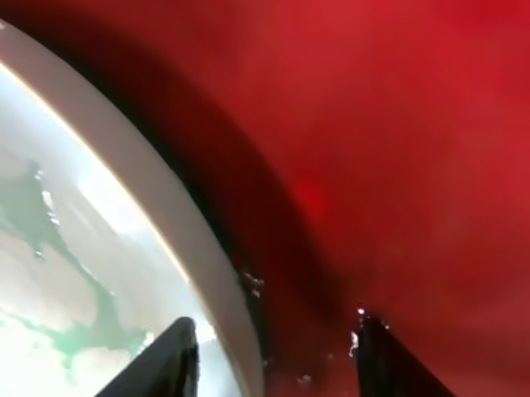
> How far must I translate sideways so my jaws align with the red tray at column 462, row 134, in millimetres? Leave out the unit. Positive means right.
+29
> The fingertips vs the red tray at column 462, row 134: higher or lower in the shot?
lower
